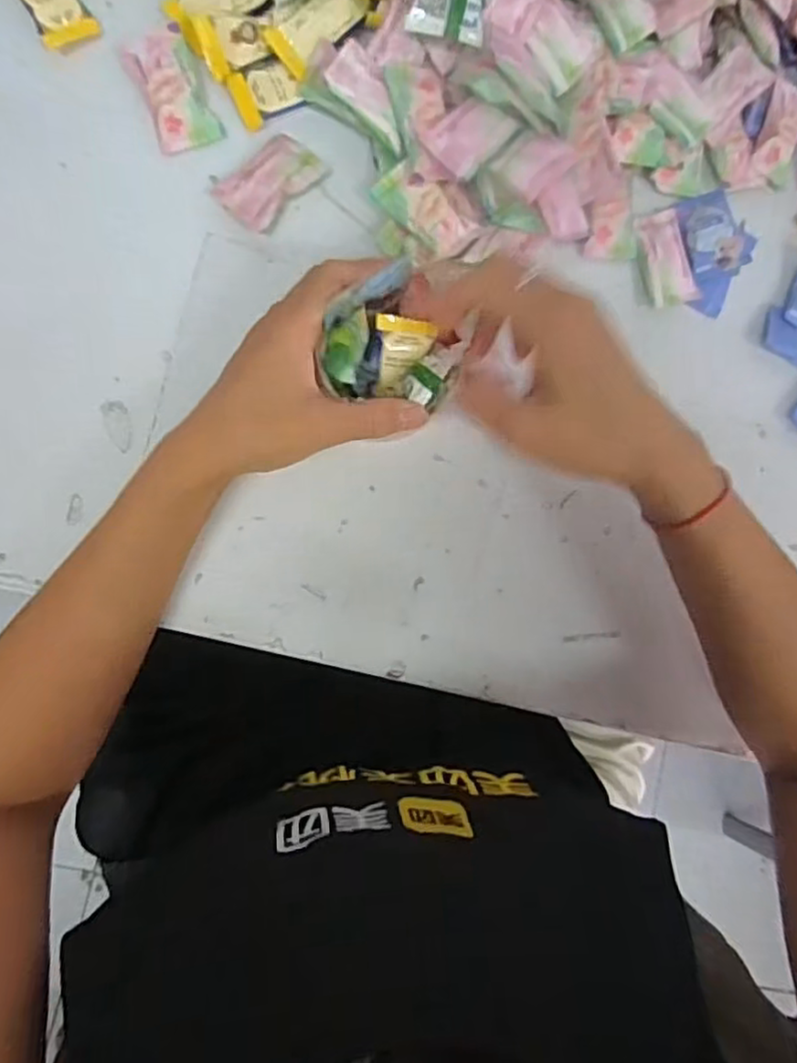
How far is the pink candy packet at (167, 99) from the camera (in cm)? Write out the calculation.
Edges: (148, 34), (200, 148)
Physical span ≈ 7.4 cm
Span in pixels = √((200 − 148)² + (148 − 34)²) = 125 px
Focal length ≈ 660 px
Distance from the camera = focal length × physical span ÷ span in pixels = 660 × 7.4 ÷ 125 = 39.1 cm
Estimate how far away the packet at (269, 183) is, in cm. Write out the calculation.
Edges: (231, 217), (304, 146)
Physical span ≈ 6.0 cm
Span in pixels = √((304 − 231)² + (217 − 146)²) = 102 px
Distance from the camera = focal length × physical span ÷ span in pixels = 660 × 6.0 ÷ 102 = 38.8 cm
